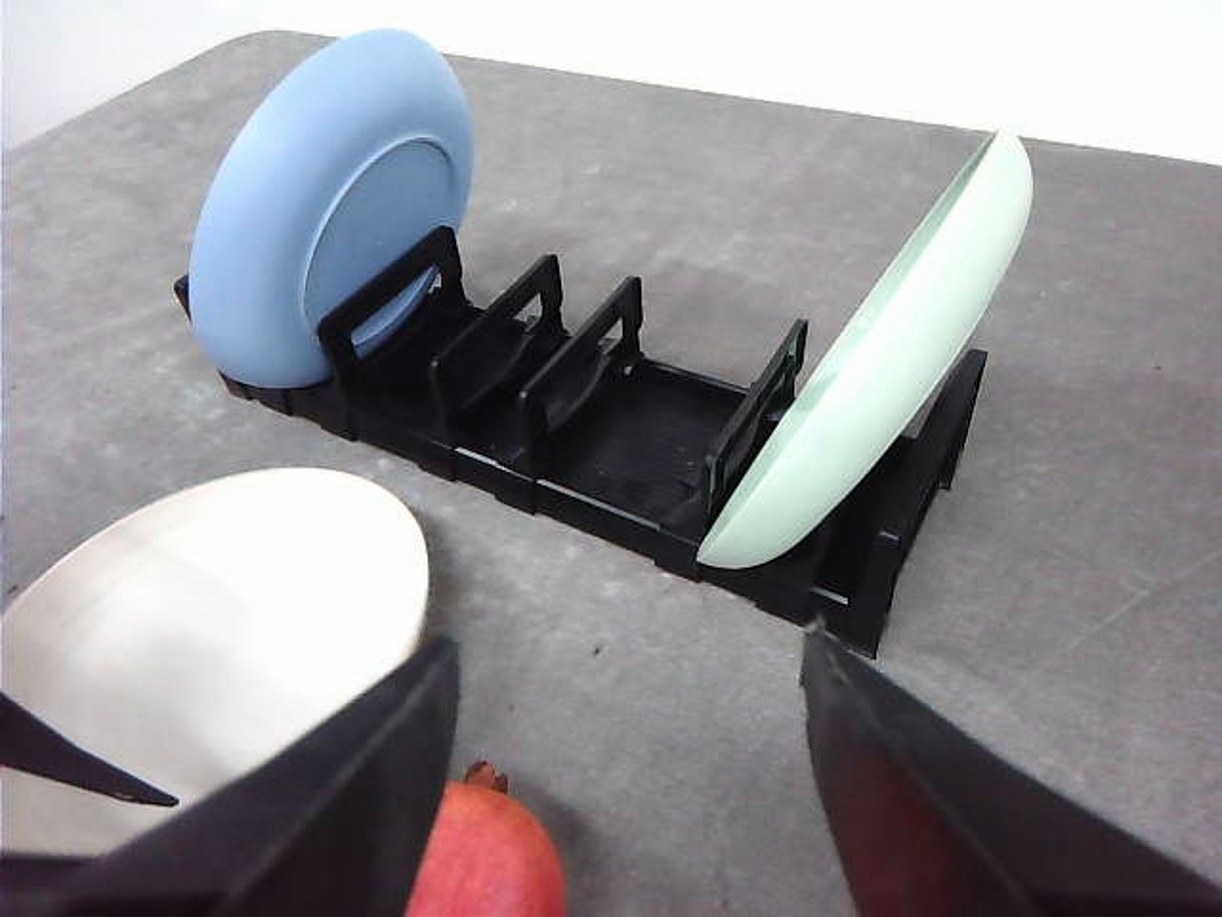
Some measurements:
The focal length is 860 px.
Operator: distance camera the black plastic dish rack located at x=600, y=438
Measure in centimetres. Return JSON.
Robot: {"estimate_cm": 46.1}
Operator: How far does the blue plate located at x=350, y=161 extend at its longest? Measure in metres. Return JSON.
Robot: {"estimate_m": 0.179}
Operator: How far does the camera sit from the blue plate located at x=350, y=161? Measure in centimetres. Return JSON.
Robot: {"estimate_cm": 38.9}
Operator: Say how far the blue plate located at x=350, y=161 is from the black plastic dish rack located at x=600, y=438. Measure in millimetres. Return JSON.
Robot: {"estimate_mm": 180}
